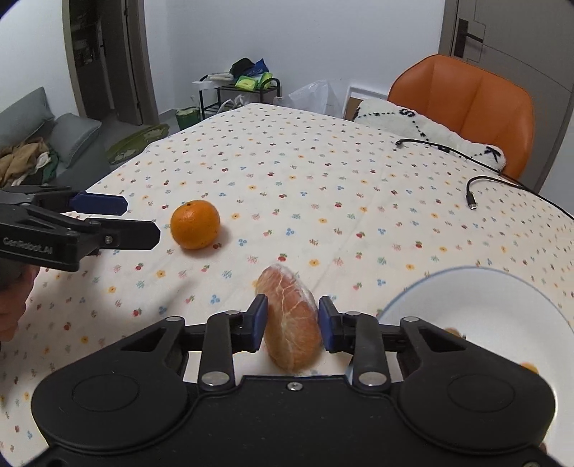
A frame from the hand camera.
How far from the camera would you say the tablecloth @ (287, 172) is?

Depth: 30.7cm.

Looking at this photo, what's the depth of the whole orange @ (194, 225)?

Its depth is about 20.0cm.

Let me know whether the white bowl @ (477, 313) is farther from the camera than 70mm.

Yes

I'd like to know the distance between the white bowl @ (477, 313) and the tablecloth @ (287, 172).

About 24.4cm.

